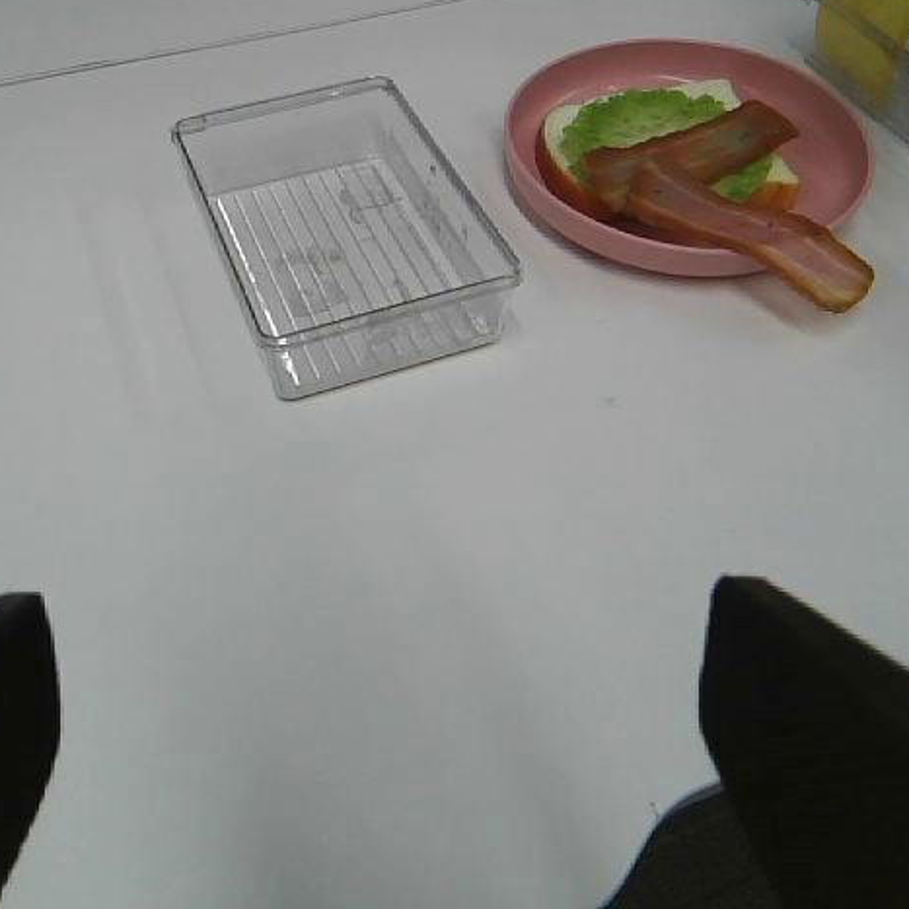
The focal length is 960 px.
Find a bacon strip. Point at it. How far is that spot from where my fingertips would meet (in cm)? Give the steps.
Where the fingertips would meet: at (373, 651), depth ≈ 12.1 cm
Bacon strip: at (670, 199), depth ≈ 51.4 cm
Ahead = object depth − fingertip depth = 51.4 − 12.1 = 39.3 cm
Right of the fingertips ≈ 15.8 cm
Down from the fingertips ≈ -13.8 cm
Distance = √(ahead² + right² + down²) = √(39.3² + 15.8² + (-13.8)²) = 44.5 cm
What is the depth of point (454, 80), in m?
0.658
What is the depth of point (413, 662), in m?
0.381
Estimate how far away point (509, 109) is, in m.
0.583
